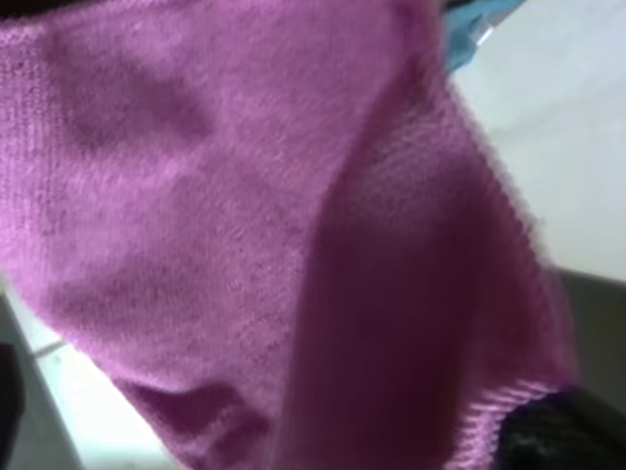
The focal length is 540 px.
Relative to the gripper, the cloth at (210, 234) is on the left.
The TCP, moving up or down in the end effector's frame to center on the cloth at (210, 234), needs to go 2.3 cm down.
